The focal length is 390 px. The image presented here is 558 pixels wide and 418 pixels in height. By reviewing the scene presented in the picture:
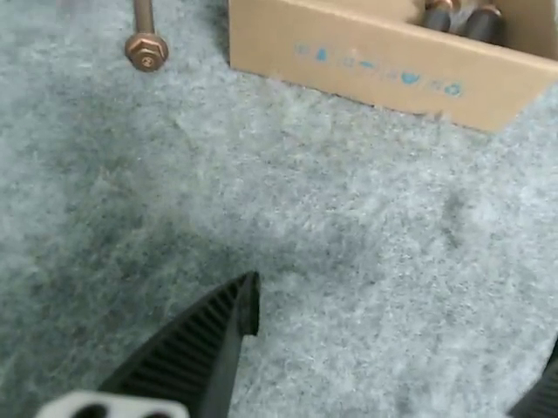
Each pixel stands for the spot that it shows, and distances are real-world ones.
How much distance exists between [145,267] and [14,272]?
5.1 centimetres

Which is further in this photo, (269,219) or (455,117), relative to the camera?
(455,117)

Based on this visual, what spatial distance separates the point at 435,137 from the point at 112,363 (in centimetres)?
18.7

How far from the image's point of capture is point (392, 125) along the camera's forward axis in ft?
0.696

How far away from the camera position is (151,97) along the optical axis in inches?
7.79

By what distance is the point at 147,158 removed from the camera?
0.607 ft

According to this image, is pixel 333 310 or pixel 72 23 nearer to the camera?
pixel 333 310

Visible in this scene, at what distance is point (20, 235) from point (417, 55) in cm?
19.0

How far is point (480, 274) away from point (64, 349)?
0.182m

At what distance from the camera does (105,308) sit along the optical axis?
6.22 inches

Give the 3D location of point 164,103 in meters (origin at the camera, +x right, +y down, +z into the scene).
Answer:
(-0.062, -0.053, 0.198)

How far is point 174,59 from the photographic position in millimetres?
208

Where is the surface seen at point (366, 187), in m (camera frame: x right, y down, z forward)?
(0.039, -0.011, 0.196)

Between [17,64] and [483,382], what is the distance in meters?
0.263

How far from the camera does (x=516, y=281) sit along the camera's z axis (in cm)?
18.9

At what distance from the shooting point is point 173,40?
0.212 meters

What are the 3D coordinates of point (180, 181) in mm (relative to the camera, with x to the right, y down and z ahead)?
(-51, -13, 183)

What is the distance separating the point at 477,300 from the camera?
18.3 centimetres

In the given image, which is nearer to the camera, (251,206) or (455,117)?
(251,206)

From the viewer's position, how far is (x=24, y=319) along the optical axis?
15.3 centimetres

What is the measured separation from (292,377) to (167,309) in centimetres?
5.8
